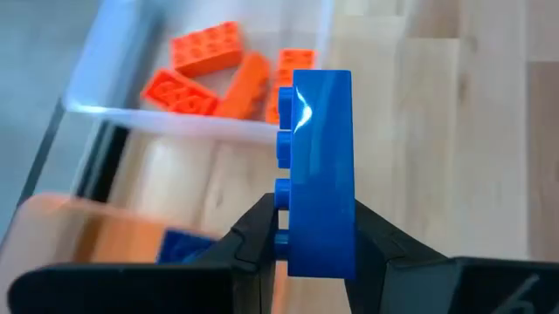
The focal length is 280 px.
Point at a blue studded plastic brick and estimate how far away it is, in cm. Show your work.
Location: (320, 232)
Edges: (312, 69), (317, 277)
Apparent size = sqrt((317 - 312)**2 + (277 - 69)**2) = 208 px
True size ~ 6.3 cm
Depth = focal length * true size / apparent size = 280 * 6.3 / 208 = 8.5 cm
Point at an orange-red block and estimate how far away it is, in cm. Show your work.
Location: (206, 51)
Edges: (171, 60), (241, 40)
Apparent size = sqrt((241 - 171)**2 + (60 - 40)**2) = 73 px
True size ~ 6.6 cm
Depth = focal length * true size / apparent size = 280 * 6.6 / 73 = 25.3 cm
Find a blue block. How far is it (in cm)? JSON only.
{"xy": [183, 245], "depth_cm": 20.1}
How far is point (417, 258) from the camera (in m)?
0.062
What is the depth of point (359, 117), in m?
0.222
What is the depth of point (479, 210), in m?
0.188
